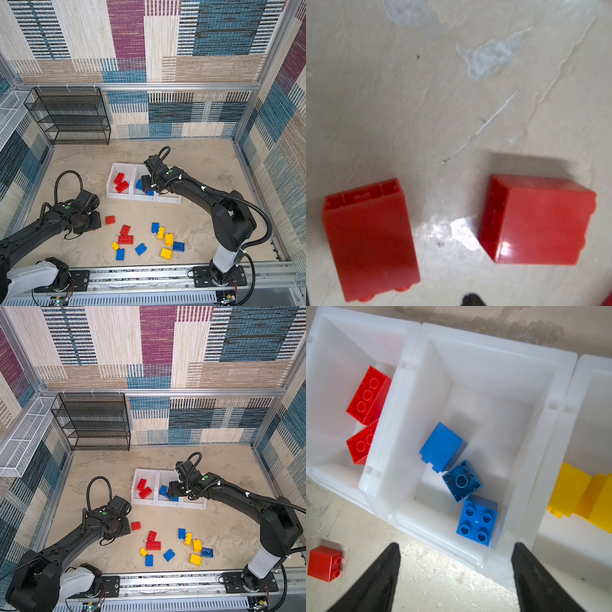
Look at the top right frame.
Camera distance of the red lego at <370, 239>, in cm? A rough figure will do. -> 10 centimetres
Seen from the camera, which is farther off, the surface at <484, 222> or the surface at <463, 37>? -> the surface at <484, 222>
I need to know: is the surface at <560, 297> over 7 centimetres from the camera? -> yep
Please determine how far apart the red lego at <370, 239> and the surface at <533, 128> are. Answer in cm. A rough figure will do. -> 8 centimetres
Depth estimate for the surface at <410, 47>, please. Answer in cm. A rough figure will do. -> 10 centimetres
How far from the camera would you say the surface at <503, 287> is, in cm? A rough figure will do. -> 15 centimetres
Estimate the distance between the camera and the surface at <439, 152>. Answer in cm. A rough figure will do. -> 12 centimetres
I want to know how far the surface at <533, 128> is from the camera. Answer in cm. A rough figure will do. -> 13 centimetres
